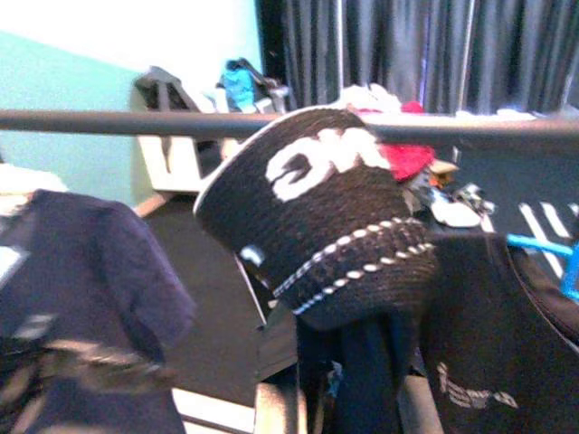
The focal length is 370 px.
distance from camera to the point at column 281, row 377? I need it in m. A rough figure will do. 0.07 metres
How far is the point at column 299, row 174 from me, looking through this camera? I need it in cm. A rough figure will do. 7 centimetres
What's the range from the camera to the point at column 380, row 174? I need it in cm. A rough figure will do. 7 centimetres
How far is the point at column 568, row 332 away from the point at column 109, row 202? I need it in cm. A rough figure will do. 47 centimetres
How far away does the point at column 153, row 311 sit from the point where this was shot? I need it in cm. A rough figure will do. 49 centimetres
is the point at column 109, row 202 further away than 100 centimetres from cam No
